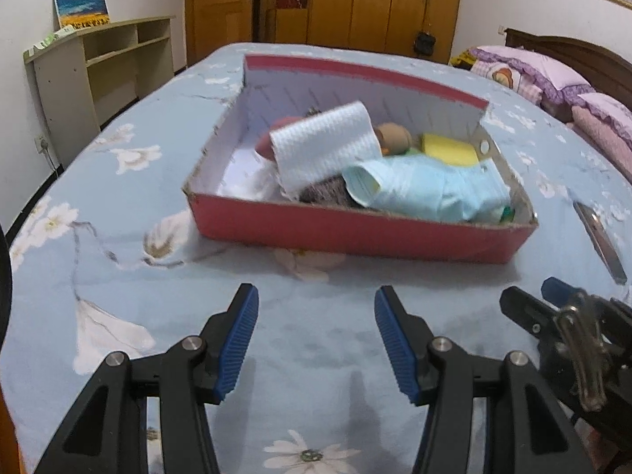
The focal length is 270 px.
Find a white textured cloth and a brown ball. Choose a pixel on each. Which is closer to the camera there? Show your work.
White textured cloth: pixel (326, 145), depth ≈ 18.8 cm
Brown ball: pixel (391, 135), depth ≈ 24.9 cm
Compare the depths: 18.8 < 24.9
Closer to the camera: white textured cloth
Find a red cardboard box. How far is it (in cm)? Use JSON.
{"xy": [352, 235], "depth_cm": 17.9}
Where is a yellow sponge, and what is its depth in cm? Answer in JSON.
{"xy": [447, 148], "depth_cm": 26.7}
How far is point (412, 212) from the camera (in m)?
0.167
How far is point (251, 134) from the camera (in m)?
0.293
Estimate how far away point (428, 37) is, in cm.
219.8
